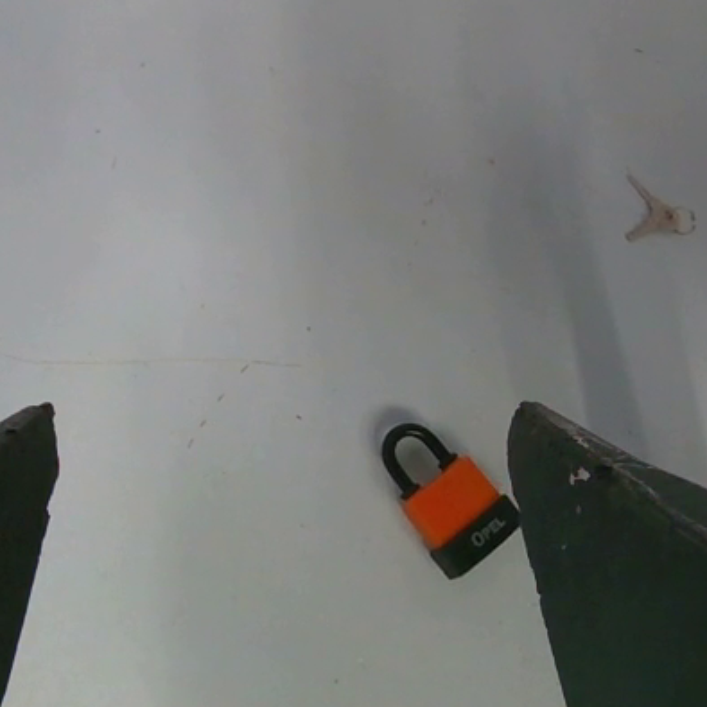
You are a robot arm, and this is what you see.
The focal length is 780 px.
<question>If the camera had to face the orange padlock squarely, which way would it rotate, left or right?</question>
<answer>Right.</answer>
<question>Should a rope on the orange padlock be pulled leftwards to centre it in the frame?</question>
<answer>Yes.</answer>
